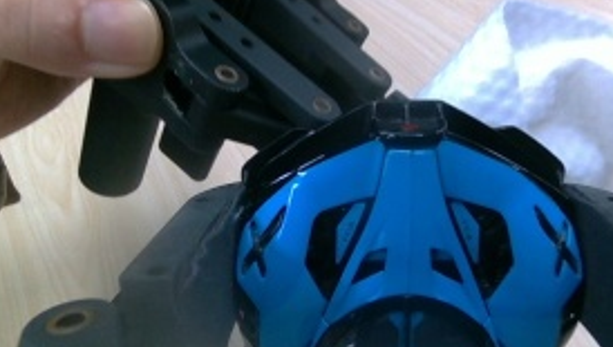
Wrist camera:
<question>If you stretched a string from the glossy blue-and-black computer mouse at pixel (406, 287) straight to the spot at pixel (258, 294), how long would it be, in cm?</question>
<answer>Measured point to point, the glossy blue-and-black computer mouse at pixel (406, 287) and the spot at pixel (258, 294) are 2.3 cm apart.</answer>
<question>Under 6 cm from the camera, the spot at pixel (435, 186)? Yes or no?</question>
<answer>no</answer>
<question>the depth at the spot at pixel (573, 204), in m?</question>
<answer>From where the picture was taken, the spot at pixel (573, 204) is about 0.080 m away.</answer>
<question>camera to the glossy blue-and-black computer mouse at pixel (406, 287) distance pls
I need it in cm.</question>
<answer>In camera coordinates, the glossy blue-and-black computer mouse at pixel (406, 287) has a depth of 7.2 cm.</answer>
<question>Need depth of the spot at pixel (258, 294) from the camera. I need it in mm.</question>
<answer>Measured from the camera, the spot at pixel (258, 294) is 77 mm away.</answer>
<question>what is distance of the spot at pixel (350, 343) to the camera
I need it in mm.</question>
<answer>Looking through the camera, the spot at pixel (350, 343) is about 73 mm away.</answer>
